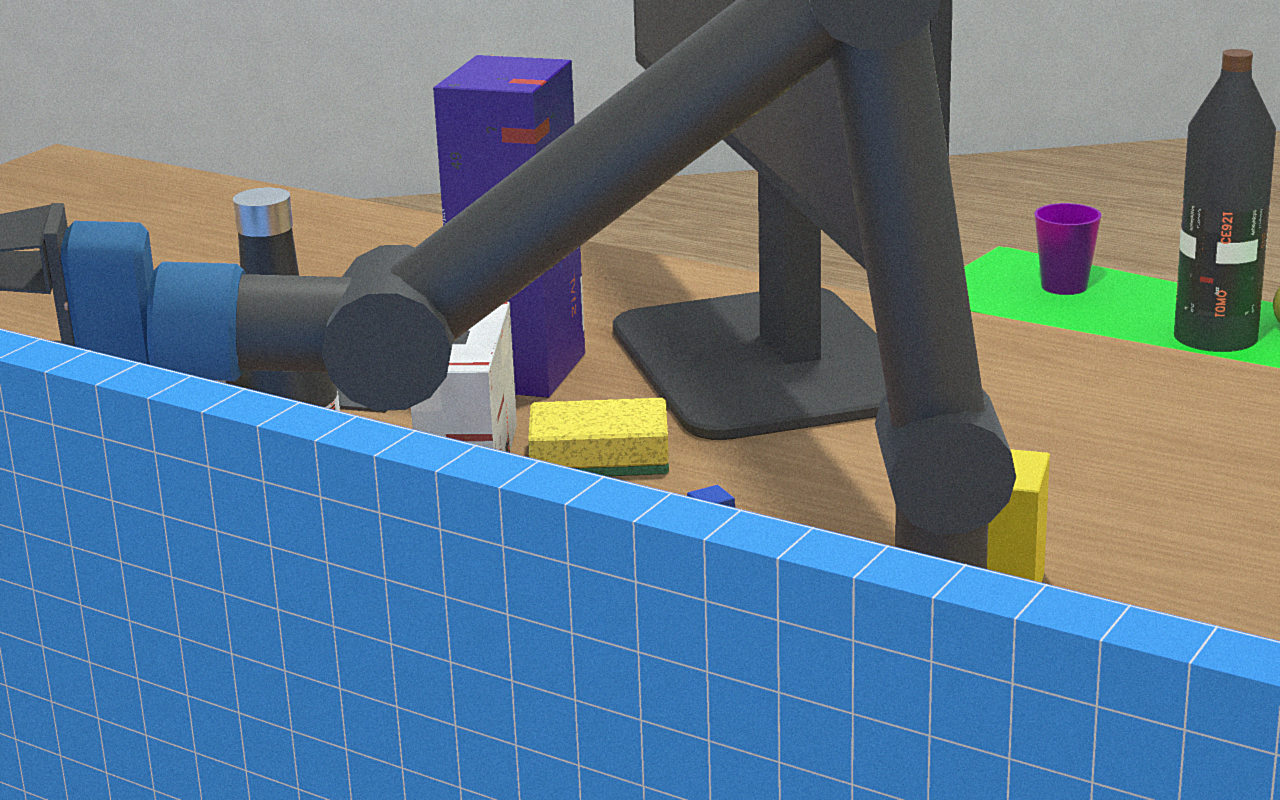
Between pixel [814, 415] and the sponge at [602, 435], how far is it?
0.15 meters

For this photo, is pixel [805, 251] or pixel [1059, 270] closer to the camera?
pixel [805, 251]

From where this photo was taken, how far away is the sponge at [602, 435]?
1.38 meters

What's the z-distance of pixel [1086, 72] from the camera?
4.36 meters

